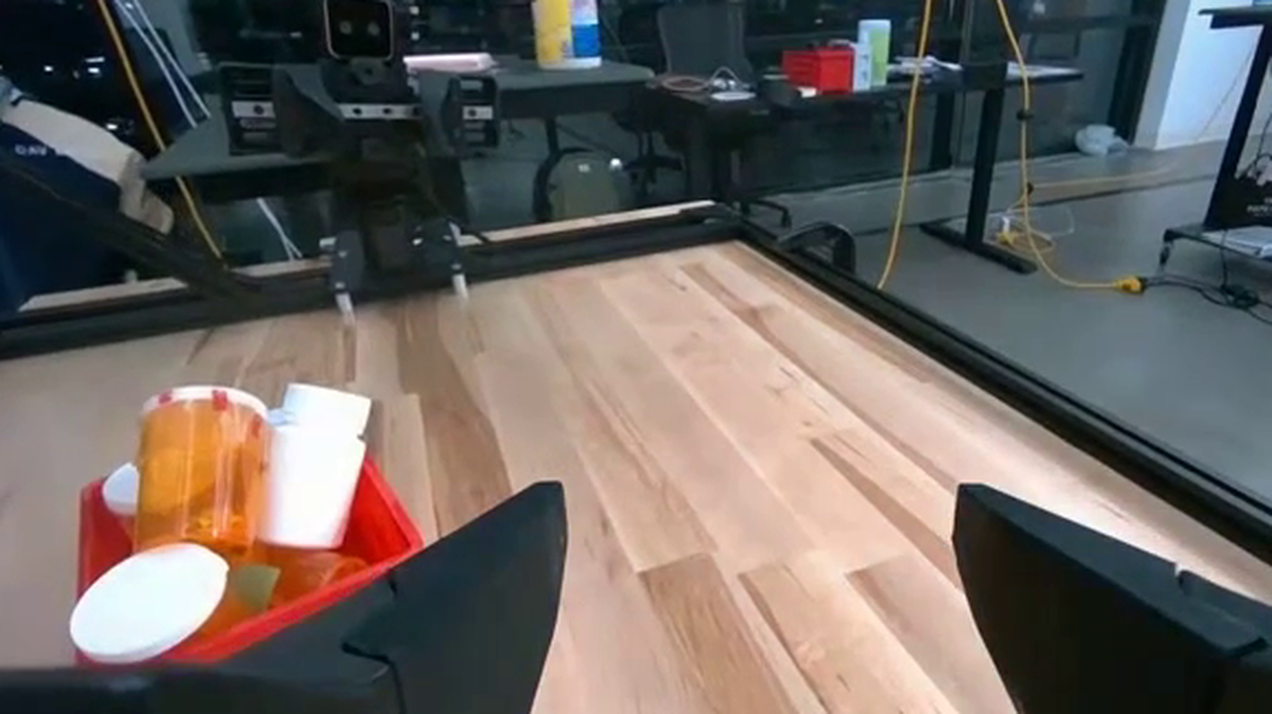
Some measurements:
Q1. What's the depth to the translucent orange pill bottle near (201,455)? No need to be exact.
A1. 28 centimeters.

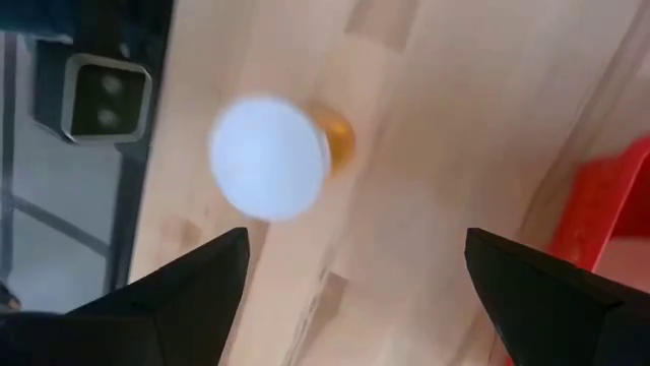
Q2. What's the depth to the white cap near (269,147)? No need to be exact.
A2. 12 centimeters.

